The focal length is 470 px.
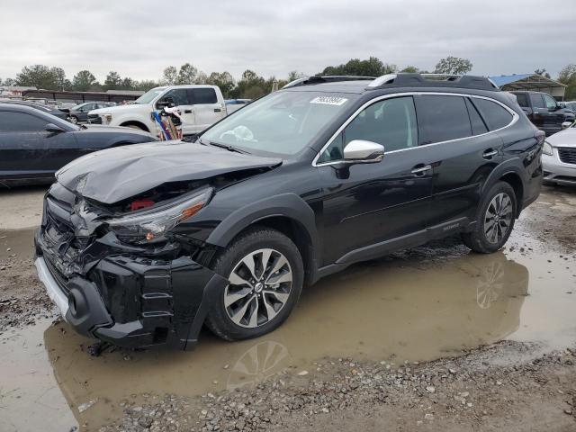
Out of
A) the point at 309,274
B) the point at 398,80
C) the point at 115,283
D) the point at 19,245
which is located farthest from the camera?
the point at 19,245

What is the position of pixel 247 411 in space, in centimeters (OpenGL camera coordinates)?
(-23, -108, -256)

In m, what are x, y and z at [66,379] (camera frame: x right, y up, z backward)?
(-1.34, -0.98, -2.80)

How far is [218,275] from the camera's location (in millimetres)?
2834

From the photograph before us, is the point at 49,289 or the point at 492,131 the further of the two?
the point at 492,131

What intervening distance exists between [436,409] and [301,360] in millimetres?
884

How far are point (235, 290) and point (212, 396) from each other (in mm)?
658

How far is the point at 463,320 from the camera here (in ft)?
12.1

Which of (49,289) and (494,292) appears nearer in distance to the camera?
(49,289)

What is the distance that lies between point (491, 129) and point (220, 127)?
9.07 ft

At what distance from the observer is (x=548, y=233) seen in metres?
6.07

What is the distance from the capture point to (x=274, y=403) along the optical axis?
2633 millimetres

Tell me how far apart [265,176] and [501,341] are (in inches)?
82.4

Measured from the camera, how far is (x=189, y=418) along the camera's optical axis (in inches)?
98.3

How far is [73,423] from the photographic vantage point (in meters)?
2.45

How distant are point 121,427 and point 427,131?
10.8ft

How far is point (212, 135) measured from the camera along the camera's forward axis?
4.30 meters

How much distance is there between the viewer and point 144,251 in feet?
8.80

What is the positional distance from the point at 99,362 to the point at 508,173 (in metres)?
4.21

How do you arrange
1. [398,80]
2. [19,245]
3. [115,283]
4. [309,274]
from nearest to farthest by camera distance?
[115,283], [309,274], [398,80], [19,245]

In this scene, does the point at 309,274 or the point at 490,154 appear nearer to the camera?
the point at 309,274

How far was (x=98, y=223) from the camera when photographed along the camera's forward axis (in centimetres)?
277

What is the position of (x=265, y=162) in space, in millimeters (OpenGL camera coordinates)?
(-160, 373, -3244)
